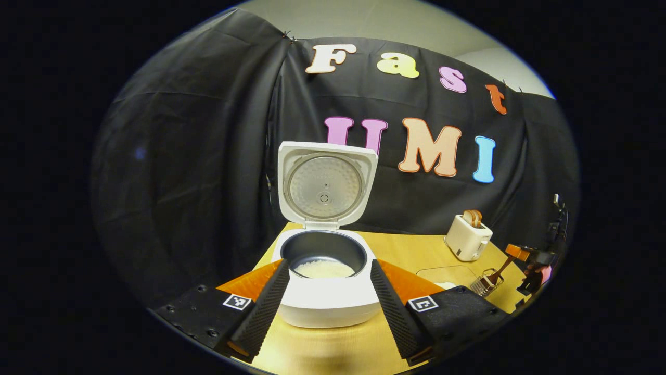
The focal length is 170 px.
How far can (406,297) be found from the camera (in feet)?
0.244

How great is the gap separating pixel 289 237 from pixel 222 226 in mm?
421

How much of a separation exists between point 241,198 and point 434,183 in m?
0.924

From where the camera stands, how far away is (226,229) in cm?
61.6

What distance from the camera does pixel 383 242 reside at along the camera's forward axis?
65.7 centimetres

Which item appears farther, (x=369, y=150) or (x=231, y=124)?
(x=231, y=124)

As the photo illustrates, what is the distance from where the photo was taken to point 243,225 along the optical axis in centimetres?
70.4

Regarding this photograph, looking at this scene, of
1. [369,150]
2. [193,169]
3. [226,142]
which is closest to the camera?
[369,150]

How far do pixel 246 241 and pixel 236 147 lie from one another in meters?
0.516

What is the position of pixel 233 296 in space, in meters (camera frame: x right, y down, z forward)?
(-0.056, 0.068, 0.063)

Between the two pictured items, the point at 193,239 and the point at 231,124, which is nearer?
the point at 193,239

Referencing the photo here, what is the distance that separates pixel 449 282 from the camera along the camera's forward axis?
14.93 inches

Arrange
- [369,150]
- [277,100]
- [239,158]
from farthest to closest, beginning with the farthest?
[277,100], [239,158], [369,150]

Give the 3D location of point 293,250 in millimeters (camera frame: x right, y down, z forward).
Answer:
(-97, 176, 391)

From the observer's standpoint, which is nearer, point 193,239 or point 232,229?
point 193,239

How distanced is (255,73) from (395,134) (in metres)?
0.752

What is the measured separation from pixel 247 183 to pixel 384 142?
0.663 m

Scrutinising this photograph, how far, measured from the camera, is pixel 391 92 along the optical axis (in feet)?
2.083

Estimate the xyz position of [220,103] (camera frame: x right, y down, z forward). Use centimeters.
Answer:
(-42.2, -37.4, 44.3)

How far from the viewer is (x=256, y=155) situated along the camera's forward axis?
2.293 feet

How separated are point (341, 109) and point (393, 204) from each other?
596 millimetres

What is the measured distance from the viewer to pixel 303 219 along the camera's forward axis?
435mm

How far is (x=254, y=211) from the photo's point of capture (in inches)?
29.12
